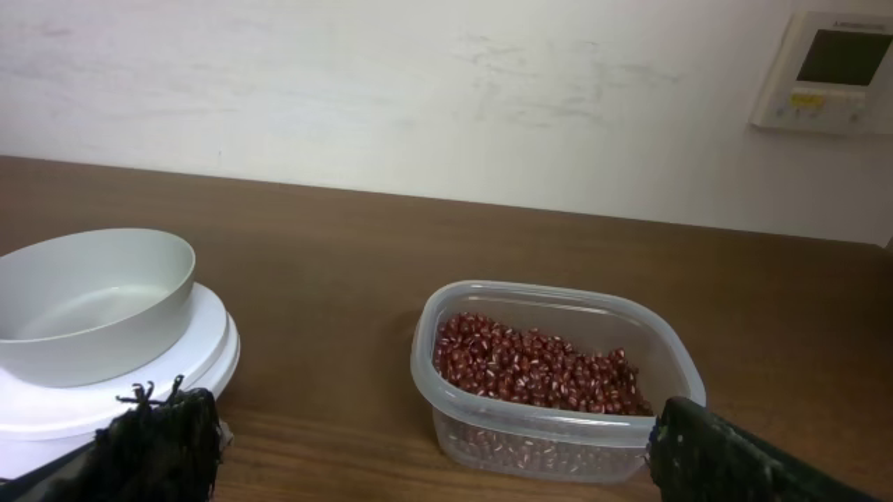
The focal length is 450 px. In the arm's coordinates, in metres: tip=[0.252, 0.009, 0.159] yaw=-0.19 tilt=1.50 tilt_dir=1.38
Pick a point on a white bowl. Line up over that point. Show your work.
White bowl: pixel (94, 285)
Spot straight below the gripper: below the image
Gap right in the image ≈ -0.239 m
Gap up in the image ≈ 0.196 m
Image right, in the arm's axes = (cos(yaw), sin(yaw)) = (cos(-0.19), sin(-0.19)) = (0.982, -0.189)
Image up, in the arm's axes = (-sin(yaw), cos(yaw)) = (0.189, 0.982)
Move = gap right × image right + gap up × image up = -0.239 × (0.982, -0.189) + 0.196 × (0.189, 0.982) = (-0.198, 0.238) m
New position = tip + move = (0.252, 0.009) + (-0.198, 0.238) = (0.054, 0.247) m
Length of the move = √((-0.198)² + 0.238²) = 0.310 m
Lined up before moving (within 0.02 m)? 0.310 ≥ 0.02, so no
